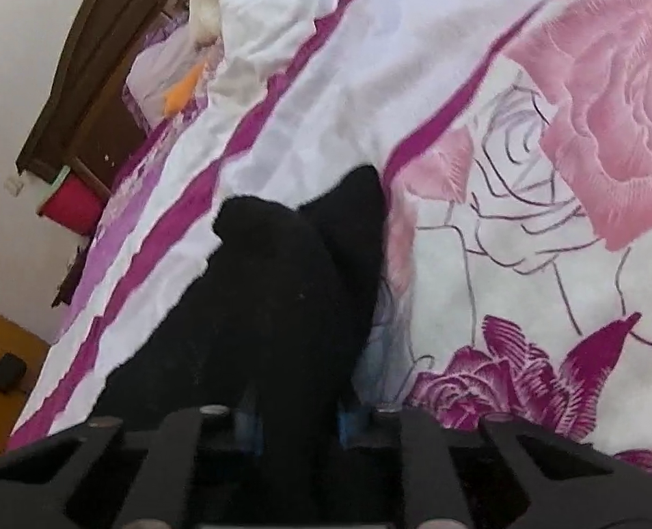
the spot at (448, 411) distance from viewpoint ... 5 inches
less depth (the spot at (473, 59) vs the spot at (331, 97)) ... the spot at (473, 59)
nearer of the spot at (39, 398) and the spot at (526, 108) ... the spot at (526, 108)
distance from the spot at (526, 108) to the spot at (331, 97) ... 7 inches
